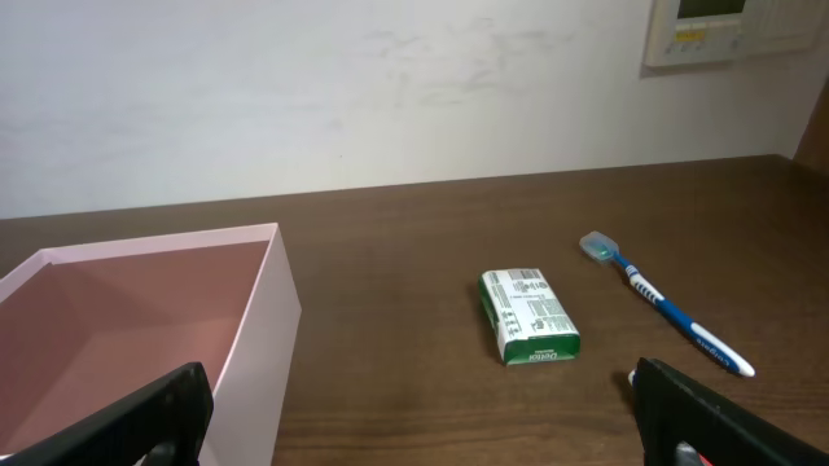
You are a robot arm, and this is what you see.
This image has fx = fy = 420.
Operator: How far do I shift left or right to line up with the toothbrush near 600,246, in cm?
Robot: It's 18.8 centimeters to the right.
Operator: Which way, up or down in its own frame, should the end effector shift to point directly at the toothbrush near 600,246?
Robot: Go down.
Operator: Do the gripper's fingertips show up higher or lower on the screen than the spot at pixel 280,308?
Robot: The gripper's fingertips are lower in the image.
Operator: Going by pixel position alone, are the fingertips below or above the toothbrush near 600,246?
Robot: In the image, the fingertips are below the toothbrush near 600,246.
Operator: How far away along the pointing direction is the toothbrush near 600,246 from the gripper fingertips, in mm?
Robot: 306 millimeters more.
